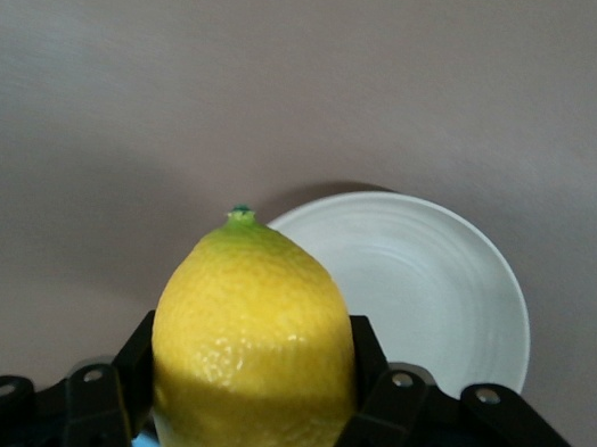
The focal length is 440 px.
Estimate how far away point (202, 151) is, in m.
0.27
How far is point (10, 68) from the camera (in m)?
0.25
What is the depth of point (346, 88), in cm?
26.4
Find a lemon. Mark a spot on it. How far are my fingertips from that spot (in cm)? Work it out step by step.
Where the fingertips would meet: at (258, 345), depth: about 16.4 cm
Lemon: at (253, 344), depth: about 11.9 cm
Ahead = object depth - fingertip depth = 11.9 - 16.4 = -4.5 cm
Right of the fingertips: about 0.2 cm
Down from the fingertips: about -1.8 cm
Total distance = sqrt(ahead^2 + right^2 + down^2) = sqrt((-4.5)^2 + 0.2^2 + (-1.8)^2) = 4.9 cm
